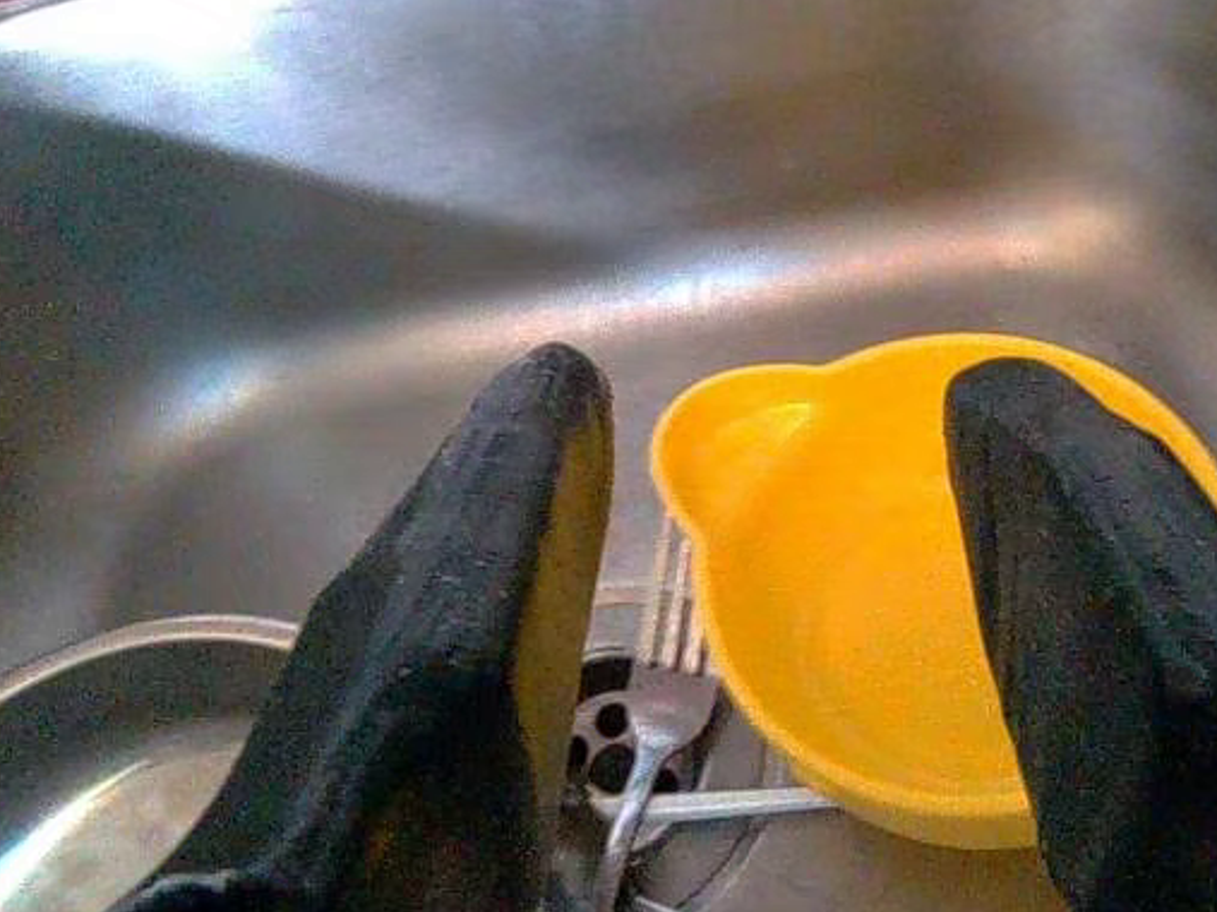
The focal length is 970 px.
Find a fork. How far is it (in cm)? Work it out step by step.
Location: (673, 687)
Opposite edges: (629, 715), (702, 731)
Size in the image = sqrt((702 - 629)**2 + (731 - 715)**2) = 75 px
True size ~ 1.9 cm
Depth = focal length * true size / size in the image = 970 * 1.9 / 75 = 24.6 cm
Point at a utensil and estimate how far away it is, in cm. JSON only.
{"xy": [800, 474], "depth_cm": 23.2}
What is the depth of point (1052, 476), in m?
0.07
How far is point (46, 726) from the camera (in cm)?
21.8
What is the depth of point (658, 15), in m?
0.25
